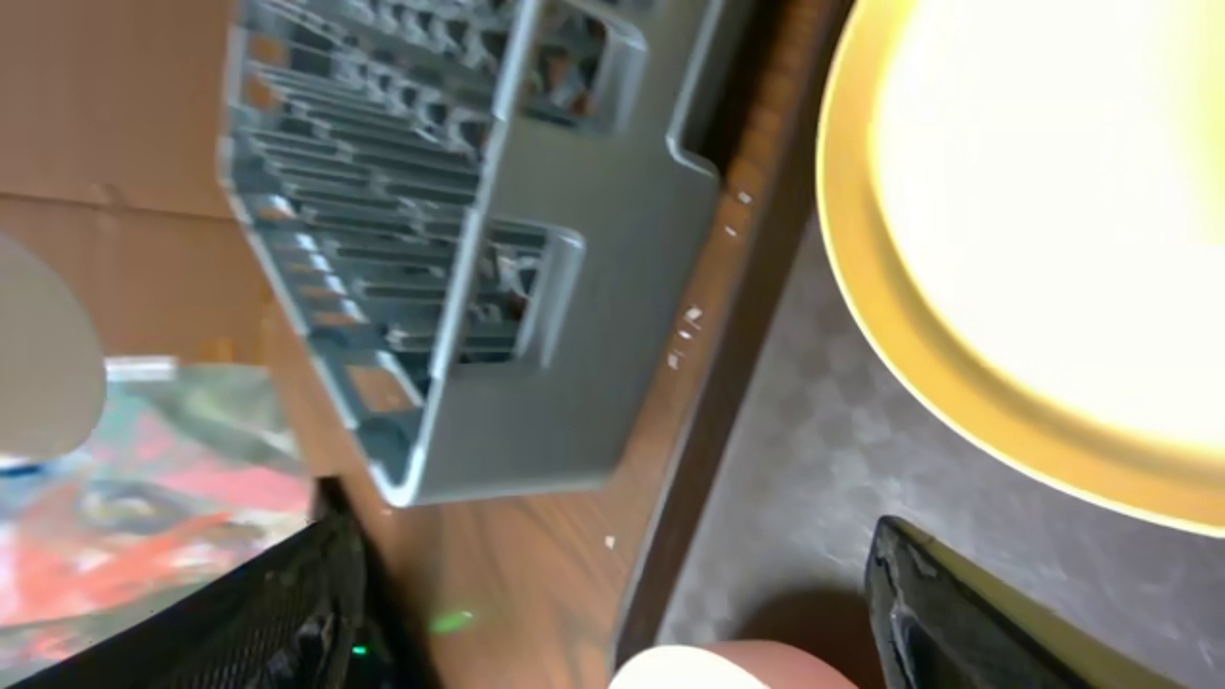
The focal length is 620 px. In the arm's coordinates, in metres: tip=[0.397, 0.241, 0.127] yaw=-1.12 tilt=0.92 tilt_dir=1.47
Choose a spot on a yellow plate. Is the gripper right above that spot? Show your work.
Yellow plate: pixel (1145, 475)
Going straight down, the gripper lands at: (947, 461)
Error right in the picture ≈ 0.047 m
Error up in the picture ≈ 0.005 m, after correcting for the viewing angle (in raw pixels, the point is below the landing spot)
Picture right, in the arm's axes = (cos(yaw), sin(yaw)) = (cos(-1.12), sin(-1.12)) = (0.436, -0.900)
Picture up, in the arm's axes = (-sin(yaw), cos(yaw)) = (0.900, 0.436)
Move = error right × picture right + error up × picture up = 0.047 × (0.436, -0.900) + 0.005 × (0.900, 0.436) = (0.025, -0.040) m
Goal = tip + move = (0.397, 0.241) + (0.025, -0.040) = (0.422, 0.201) m
Length of the move = √(0.025² + (-0.040)²) = 0.047 m
Lined up (within 0.02 m)? 0.047 ≥ 0.02, so no
